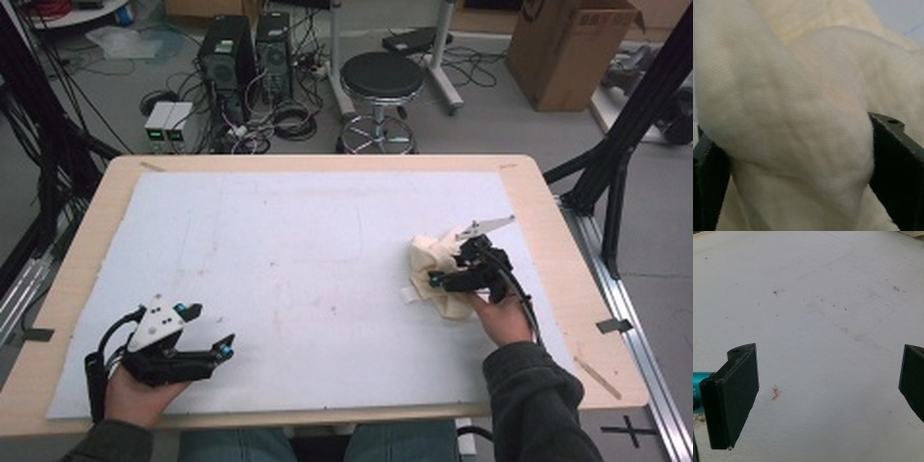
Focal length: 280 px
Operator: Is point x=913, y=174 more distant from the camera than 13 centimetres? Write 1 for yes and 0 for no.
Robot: 0
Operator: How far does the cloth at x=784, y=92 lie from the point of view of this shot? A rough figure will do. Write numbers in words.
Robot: Eight centimetres.
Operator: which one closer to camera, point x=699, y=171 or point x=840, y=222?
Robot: Point x=699, y=171.
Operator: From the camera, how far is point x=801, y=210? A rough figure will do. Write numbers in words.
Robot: Nine centimetres.
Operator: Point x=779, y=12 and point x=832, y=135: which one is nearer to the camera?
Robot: Point x=832, y=135.
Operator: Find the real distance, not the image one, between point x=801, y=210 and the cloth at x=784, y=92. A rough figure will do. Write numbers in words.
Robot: Four centimetres.
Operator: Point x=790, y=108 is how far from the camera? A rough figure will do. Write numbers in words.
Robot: Eight centimetres.
